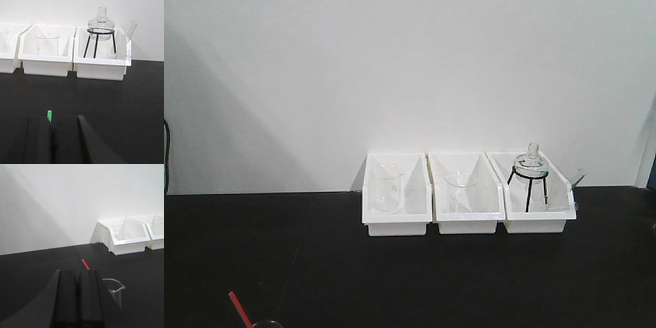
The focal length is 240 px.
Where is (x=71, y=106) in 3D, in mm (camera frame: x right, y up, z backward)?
(-23, -54, -534)

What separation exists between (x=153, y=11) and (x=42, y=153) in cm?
82.2

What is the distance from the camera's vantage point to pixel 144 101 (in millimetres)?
585

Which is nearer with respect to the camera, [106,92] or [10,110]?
[10,110]

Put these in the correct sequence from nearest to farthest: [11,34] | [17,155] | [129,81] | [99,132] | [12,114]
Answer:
[17,155], [99,132], [12,114], [129,81], [11,34]

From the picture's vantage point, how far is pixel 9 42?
823 mm

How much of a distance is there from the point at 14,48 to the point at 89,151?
61.4cm

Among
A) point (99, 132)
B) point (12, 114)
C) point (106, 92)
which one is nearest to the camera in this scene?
point (99, 132)

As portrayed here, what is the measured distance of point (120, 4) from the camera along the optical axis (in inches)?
32.11

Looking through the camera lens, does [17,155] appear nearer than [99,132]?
Yes

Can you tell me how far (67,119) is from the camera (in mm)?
115

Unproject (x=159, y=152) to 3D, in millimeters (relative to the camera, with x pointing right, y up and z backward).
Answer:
(126, -114, -417)

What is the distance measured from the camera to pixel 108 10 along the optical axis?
32.42 inches

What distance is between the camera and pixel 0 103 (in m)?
0.519

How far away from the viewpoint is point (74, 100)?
22.01 inches

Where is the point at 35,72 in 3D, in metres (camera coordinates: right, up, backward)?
(-0.136, 0.026, -0.688)

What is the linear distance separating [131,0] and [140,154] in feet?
1.855

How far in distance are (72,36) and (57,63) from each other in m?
0.093

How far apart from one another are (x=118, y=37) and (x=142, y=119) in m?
0.337

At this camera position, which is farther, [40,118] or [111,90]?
[111,90]

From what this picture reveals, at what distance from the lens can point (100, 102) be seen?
558 mm

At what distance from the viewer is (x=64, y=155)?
9.1 cm
